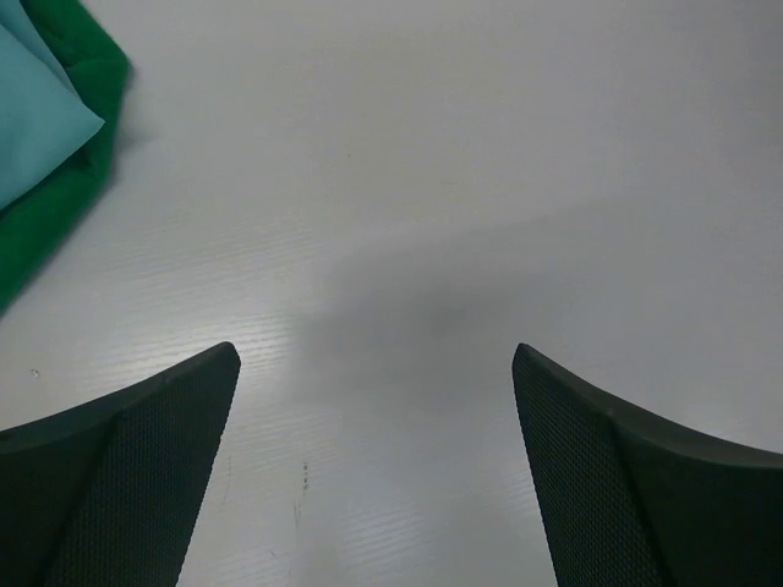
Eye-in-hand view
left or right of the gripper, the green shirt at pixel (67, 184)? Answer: From what I can see, left.
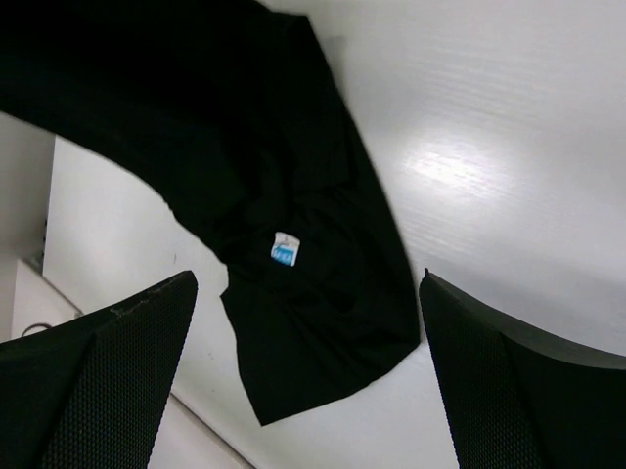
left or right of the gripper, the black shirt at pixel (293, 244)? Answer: From what I can see, left.
